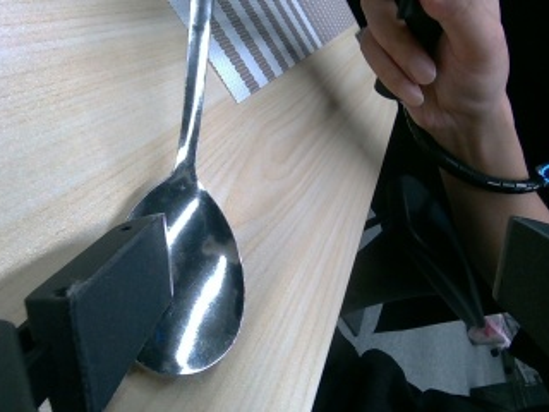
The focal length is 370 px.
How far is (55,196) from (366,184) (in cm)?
19.5

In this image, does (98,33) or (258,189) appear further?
(258,189)

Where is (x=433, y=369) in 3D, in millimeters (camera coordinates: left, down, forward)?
(-773, 798, 1752)

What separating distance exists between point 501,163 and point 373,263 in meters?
0.180

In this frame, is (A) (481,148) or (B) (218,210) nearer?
(B) (218,210)

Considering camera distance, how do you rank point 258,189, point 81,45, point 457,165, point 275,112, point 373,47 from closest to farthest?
point 81,45 → point 258,189 → point 275,112 → point 373,47 → point 457,165

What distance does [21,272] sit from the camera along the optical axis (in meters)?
0.081

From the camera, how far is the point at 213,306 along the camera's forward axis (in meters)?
0.100

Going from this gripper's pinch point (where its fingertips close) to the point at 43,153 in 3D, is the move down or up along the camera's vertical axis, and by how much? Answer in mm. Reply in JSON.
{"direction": "up", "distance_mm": 20}

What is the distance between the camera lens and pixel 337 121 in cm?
25.0

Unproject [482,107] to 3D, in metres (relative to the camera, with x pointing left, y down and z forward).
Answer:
(-0.132, -0.062, 0.225)

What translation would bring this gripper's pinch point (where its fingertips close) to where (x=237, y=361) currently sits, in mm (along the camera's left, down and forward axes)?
(29, 40, 2)

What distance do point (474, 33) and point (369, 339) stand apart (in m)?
1.349

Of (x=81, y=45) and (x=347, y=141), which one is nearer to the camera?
(x=81, y=45)

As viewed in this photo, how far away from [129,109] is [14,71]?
0.098 feet

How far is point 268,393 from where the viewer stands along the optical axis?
119mm

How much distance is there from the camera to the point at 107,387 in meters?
0.063

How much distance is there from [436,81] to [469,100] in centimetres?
2.3

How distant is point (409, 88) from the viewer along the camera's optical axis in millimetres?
220

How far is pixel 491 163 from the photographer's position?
26.7 centimetres

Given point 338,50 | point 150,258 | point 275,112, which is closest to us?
point 150,258

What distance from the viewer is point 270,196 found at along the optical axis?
0.159 m

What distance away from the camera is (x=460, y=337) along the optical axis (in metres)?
2.253

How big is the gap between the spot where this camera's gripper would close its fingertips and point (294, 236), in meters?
0.051

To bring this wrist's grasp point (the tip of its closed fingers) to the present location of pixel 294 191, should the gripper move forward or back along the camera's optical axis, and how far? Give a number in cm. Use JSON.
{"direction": "forward", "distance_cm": 6.3}

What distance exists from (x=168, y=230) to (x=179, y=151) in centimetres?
2.9

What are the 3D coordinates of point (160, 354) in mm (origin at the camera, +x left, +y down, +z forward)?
(26, 34, 86)
